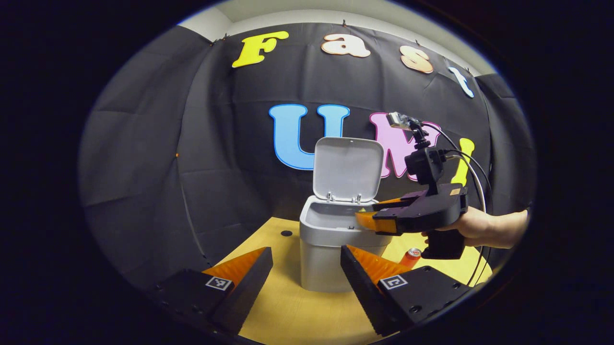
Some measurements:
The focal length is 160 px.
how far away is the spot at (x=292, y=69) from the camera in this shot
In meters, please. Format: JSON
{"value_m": 0.509}

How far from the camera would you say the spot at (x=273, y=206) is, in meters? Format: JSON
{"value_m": 0.783}

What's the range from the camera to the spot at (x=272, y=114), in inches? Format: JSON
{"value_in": 22.9}

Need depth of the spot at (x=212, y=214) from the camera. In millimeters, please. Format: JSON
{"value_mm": 655}

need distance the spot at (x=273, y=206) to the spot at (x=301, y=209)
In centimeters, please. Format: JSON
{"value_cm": 14.9}

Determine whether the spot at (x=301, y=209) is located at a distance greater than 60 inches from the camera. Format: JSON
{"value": false}

